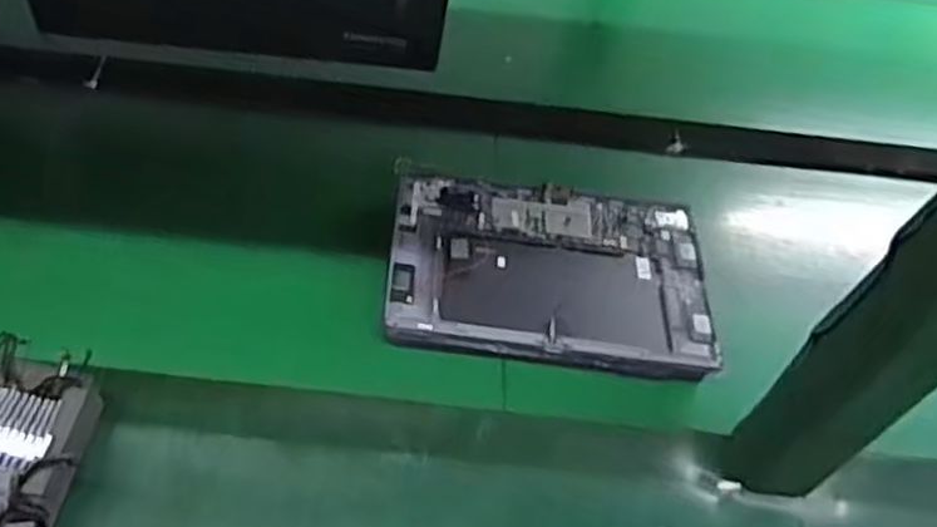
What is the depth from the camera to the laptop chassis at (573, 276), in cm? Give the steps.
Edge pixels: (389, 254), (708, 297)
Physical size parallel to the image plane: about 26.0 cm
Apparent size = sqrt((708 - 389)^2 + (297 - 254)^2) = 322 px
Focal length: about 810 px
Depth = focal length * physical size / apparent size = 810 * 26.0 / 322 = 65.4 cm
